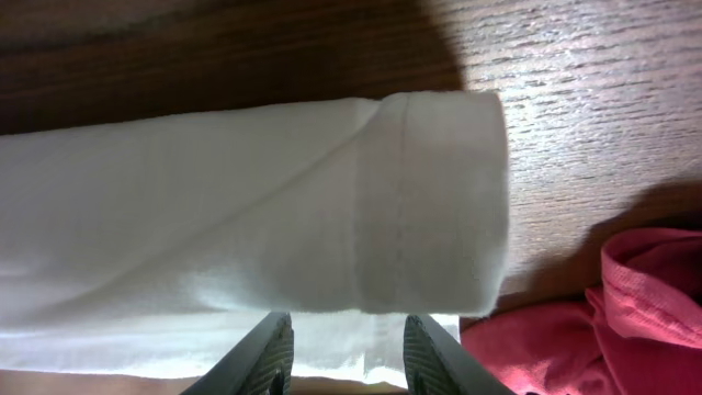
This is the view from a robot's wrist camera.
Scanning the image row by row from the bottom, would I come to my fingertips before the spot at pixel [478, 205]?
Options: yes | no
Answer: yes
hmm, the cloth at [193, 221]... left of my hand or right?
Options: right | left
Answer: left
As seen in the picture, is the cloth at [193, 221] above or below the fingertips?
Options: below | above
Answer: above
